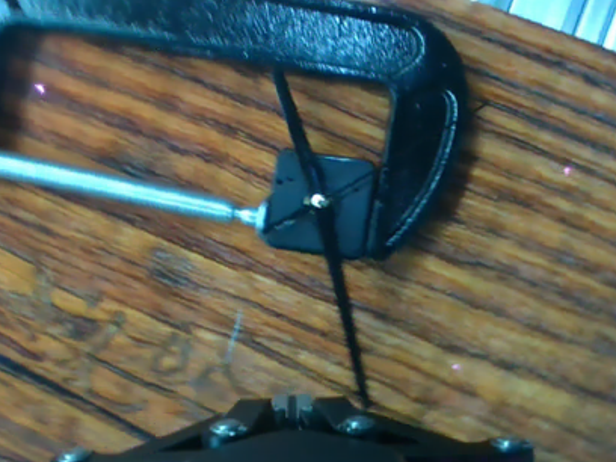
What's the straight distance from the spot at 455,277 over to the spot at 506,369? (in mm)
55

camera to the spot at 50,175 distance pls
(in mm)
351

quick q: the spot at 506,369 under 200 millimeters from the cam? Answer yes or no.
no

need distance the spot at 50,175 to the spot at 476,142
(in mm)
221

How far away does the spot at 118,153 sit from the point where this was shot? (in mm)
361

